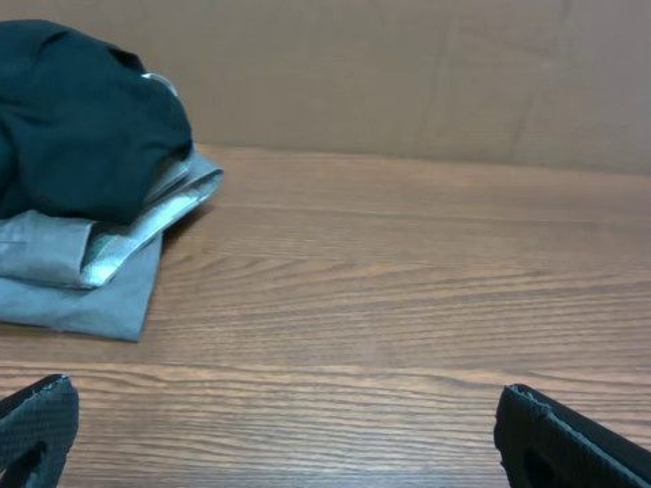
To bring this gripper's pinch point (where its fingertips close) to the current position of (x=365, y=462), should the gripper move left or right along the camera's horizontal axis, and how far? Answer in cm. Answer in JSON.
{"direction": "right", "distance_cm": 3.1}

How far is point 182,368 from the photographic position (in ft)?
0.912

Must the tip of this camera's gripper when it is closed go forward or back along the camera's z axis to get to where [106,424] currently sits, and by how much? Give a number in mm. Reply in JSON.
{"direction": "forward", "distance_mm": 143}

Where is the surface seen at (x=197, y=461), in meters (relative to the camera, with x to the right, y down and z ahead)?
(-0.069, 0.116, 0.229)

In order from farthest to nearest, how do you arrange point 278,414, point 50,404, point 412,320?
point 412,320 → point 278,414 → point 50,404

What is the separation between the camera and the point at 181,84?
0.534 m

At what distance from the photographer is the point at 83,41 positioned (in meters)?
0.381

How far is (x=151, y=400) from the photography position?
25.5 cm

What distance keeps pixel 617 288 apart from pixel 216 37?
0.495 m

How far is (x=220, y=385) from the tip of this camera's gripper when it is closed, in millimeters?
193

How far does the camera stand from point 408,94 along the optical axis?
58.6cm

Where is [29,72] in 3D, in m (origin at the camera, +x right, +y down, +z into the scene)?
(-0.239, -0.139, 0.334)

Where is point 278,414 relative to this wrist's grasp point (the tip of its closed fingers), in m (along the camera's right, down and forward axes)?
(-0.019, 0.068, 0.166)

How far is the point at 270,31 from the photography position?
51.5 cm

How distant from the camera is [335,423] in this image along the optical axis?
0.262m

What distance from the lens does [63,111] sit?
305 millimetres

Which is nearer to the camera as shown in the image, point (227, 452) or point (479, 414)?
point (227, 452)

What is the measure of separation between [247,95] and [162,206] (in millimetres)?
256

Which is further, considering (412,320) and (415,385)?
(412,320)

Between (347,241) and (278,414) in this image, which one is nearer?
(278,414)

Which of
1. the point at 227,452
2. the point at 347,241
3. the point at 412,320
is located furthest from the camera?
the point at 347,241

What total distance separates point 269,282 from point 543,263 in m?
0.269

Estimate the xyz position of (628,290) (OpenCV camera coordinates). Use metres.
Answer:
(0.277, 0.043, 0.424)

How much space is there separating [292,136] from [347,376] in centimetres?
38.6

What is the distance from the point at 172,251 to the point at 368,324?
0.179m

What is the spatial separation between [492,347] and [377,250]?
136mm

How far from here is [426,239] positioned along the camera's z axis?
1.485ft
